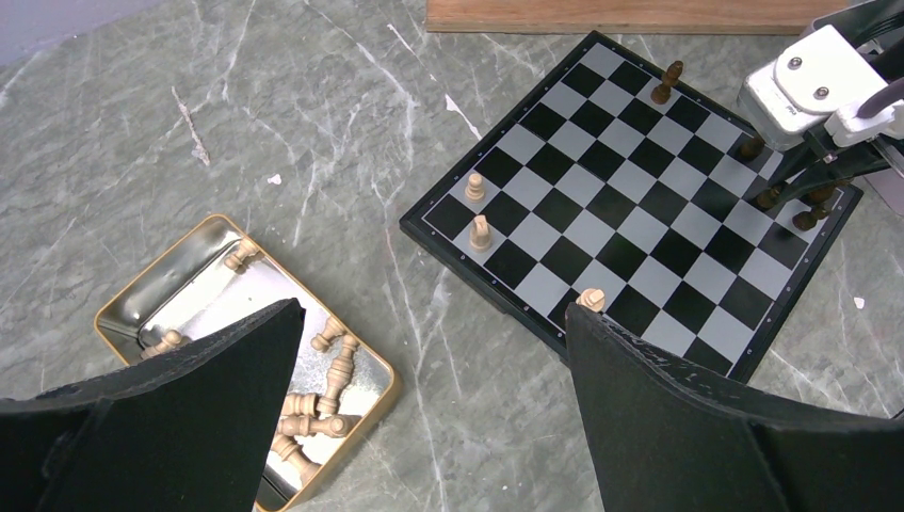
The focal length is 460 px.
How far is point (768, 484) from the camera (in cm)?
5.6
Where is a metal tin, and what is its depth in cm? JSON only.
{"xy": [190, 296], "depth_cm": 36.7}
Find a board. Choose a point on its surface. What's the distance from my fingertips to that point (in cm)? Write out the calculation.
Where the fingertips would meet: at (431, 313), depth ≈ 14.9 cm
Board: at (619, 210), depth ≈ 38.2 cm
Ahead = object depth − fingertip depth = 38.2 − 14.9 = 23.3 cm
Right of the fingertips ≈ 14.7 cm
Down from the fingertips ≈ -5.8 cm
Straight-line distance = √(ahead² + right² + down²) = √(23.3² + 14.7² + (-5.8)²) = 28.2 cm
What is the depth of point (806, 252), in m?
0.370
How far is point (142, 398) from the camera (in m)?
0.074
